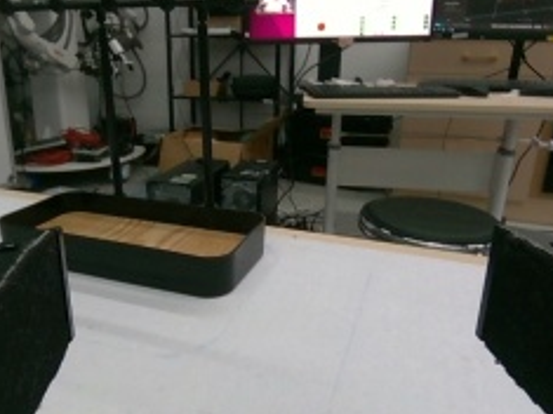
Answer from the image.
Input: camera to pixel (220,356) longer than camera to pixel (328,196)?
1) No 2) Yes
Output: 1)
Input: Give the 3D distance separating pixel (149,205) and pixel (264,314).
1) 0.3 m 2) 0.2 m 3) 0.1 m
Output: 2)
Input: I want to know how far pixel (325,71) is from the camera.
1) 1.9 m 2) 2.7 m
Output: 1)
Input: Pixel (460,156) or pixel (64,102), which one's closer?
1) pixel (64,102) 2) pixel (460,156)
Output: 2)
